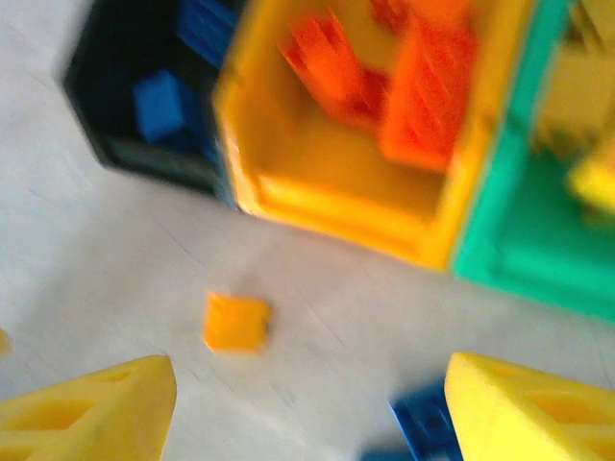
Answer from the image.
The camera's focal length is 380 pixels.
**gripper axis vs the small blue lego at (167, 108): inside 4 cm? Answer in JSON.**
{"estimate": false}

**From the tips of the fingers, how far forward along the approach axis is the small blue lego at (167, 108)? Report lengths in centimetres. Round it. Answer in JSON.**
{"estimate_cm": 19}

